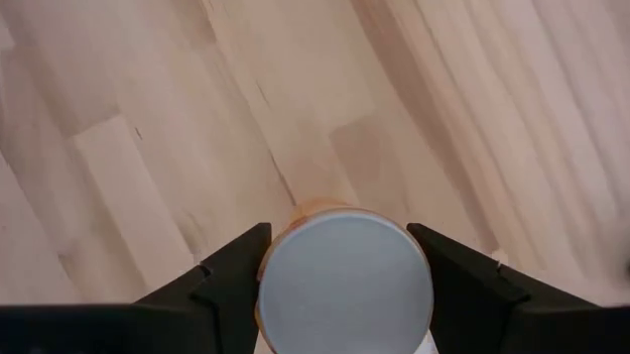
Operator: With the spot at <391, 295> as zero, what's the depth of the spot at <449, 179>?
Robot: I'd say 19.0 cm.
Operator: From the viewpoint of this shot, is the spot at <223, 36> under 14 cm away? (Y/N)
Robot: N.
Operator: What is the depth value of the spot at <102, 42>?
Robot: Looks like 25.2 cm.
Operator: Can you estimate how far the spot at <223, 36> is from the spot at <449, 179>?
Robot: Looks like 21.6 cm.
Operator: At what distance from the camera does the spot at <484, 123> appear?
Robot: The camera is 27.4 cm from the spot at <484, 123>.
